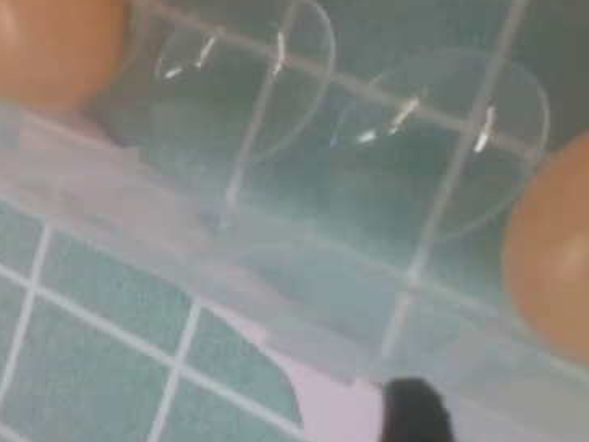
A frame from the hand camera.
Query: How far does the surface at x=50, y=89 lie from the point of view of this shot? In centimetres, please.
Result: 20.0 cm
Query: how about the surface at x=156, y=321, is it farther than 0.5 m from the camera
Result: No
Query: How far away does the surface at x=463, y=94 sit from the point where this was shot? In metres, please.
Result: 0.204 m
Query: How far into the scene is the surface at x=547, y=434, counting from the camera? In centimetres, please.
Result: 20.3 cm
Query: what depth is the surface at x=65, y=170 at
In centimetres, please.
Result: 25.3 cm
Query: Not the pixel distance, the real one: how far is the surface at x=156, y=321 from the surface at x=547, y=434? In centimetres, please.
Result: 9.9 cm
